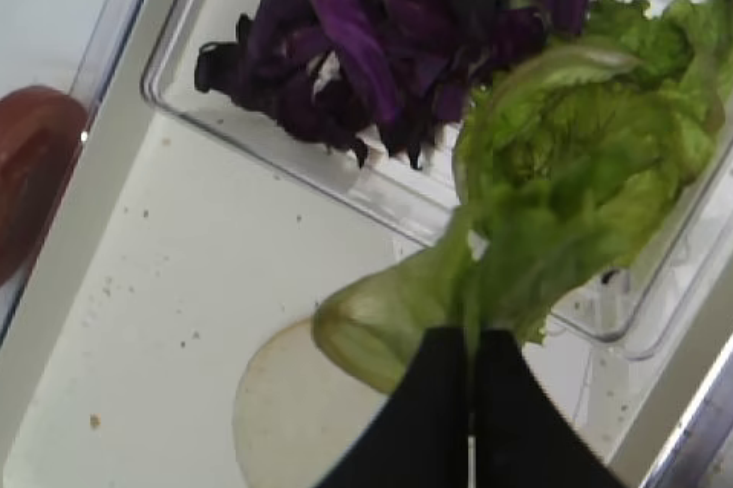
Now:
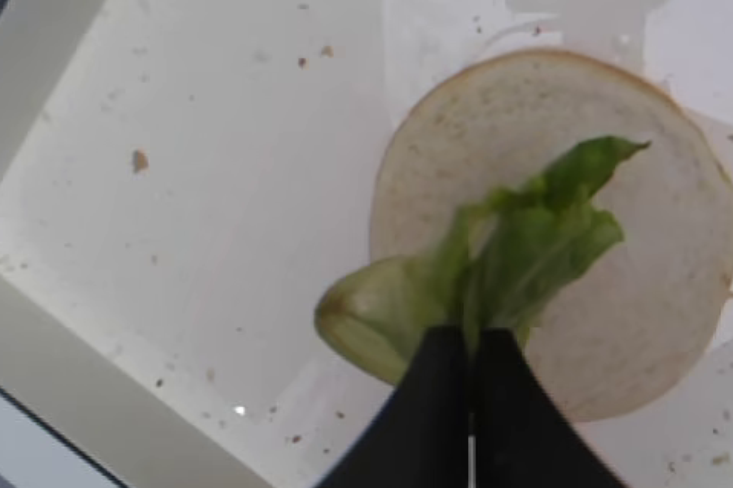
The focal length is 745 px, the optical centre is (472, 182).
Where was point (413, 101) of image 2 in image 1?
[251, 354]
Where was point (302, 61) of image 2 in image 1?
[181, 341]
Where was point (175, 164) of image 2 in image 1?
[114, 419]
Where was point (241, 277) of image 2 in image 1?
[165, 487]
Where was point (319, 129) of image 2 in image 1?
[197, 381]
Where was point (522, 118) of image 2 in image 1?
[307, 357]
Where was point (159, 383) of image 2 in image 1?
out of view
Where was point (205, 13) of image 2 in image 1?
[120, 322]
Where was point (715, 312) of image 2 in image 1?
hidden
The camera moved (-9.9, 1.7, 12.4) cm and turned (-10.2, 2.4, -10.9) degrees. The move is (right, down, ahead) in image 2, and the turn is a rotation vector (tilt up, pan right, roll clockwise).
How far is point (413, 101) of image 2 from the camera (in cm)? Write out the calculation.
Same point in image 1: (251, 354)
Lens distortion: small
Corrected for the turn = (251, 354) rotated by (10.2, -2.4, 10.9) degrees = (205, 173)
Parallax in x = 205 - 413 = -208 px
Pixels from centre = 205 - 472 = -267 px
Depth = (focal length * move right - pixels from centre * move ahead) / parallax = (745 * (-9.9) - (-267) * 12.4) / (-208) = (-7375.5 - (-3310.8)) / (-208) = -4064.7 / (-208) = 19.5 cm
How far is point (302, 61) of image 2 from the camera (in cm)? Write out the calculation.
Same point in image 1: (181, 341)
Lens distortion: small
Corrected for the turn = (181, 341) rotated by (10.2, -2.4, 10.9) degrees = (137, 148)
Parallax in x = 137 - 302 = -165 px
Pixels from centre = 137 - 472 = -335 px
Depth = (focal length * move right - pixels from centre * move ahead) / parallax = (745 * (-9.9) - (-335) * 12.4) / (-165) = (-7375.5 - (-4154)) / (-165) = -3221.5 / (-165) = 19.5 cm
